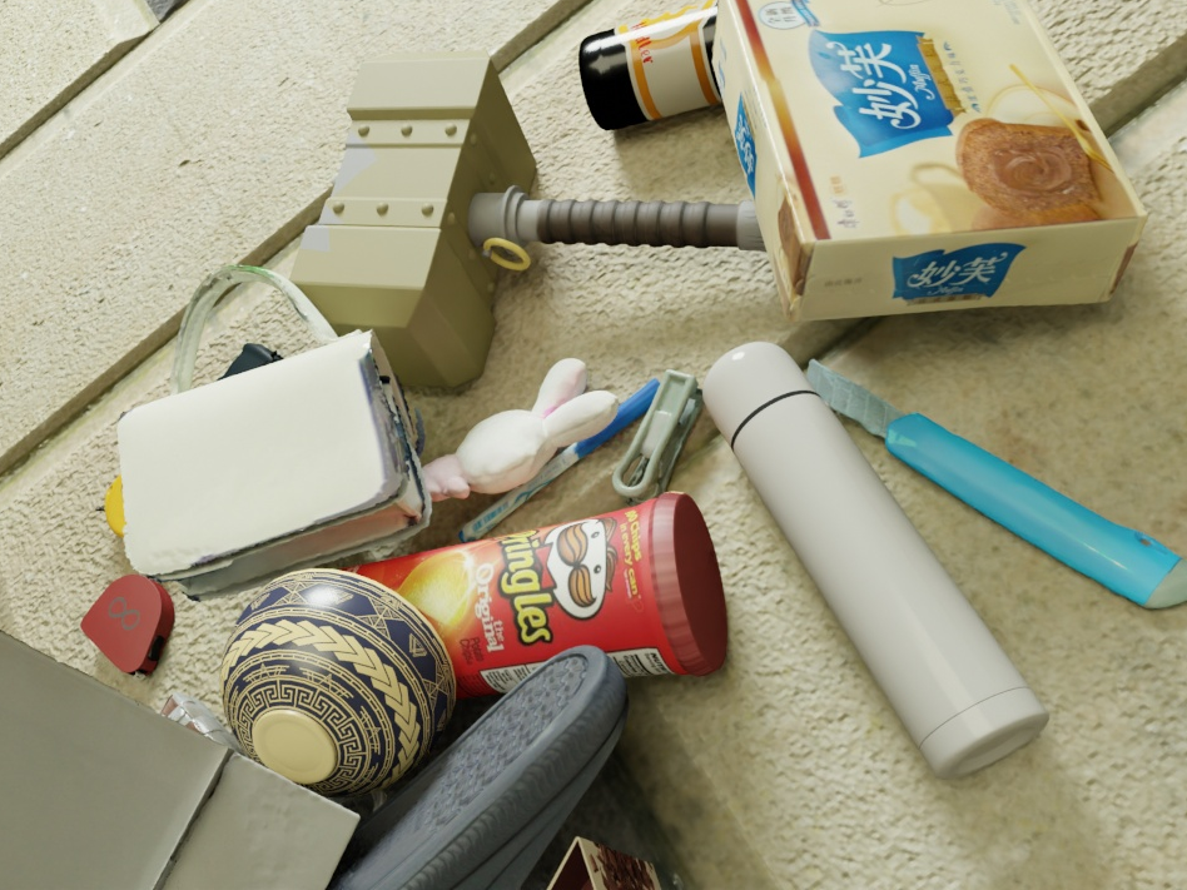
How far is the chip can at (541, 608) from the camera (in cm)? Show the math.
Edge pixels: (359, 574), (691, 498)
Real span across the view ≈ 17.1 cm
Span in the image = √((691 - 359)² + (574 - 498)²) = 341 px
Focal length ≈ 1150 px
Depth = focal length × real span / span in the image = 1150 × 17.1 / 341 = 57.7 cm
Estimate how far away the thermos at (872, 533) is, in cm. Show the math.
Edge pixels: (718, 357), (1001, 758)
Real span across the view ≈ 22.8 cm
Span in the image = √((1001 - 718)² + (758 - 357)²) = 491 px
Depth = focal length × real span / span in the image = 1150 × 22.8 / 491 = 53.4 cm
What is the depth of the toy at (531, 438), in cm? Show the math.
Edge pixels: (429, 495), (587, 372)
Real span across the view ≈ 11.0 cm
Span in the image = √((587 - 429)² + (495 - 372)²) = 200 px
Depth = focal length × real span / span in the image = 1150 × 11.0 / 200 = 63.2 cm
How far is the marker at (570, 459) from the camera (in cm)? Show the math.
Edge pixels: (462, 542), (658, 389)
Real span across the view ≈ 13.9 cm
Span in the image = √((658 - 462)² + (542 - 389)²) = 249 px
Depth = focal length × real span / span in the image = 1150 × 13.9 / 249 = 64.2 cm
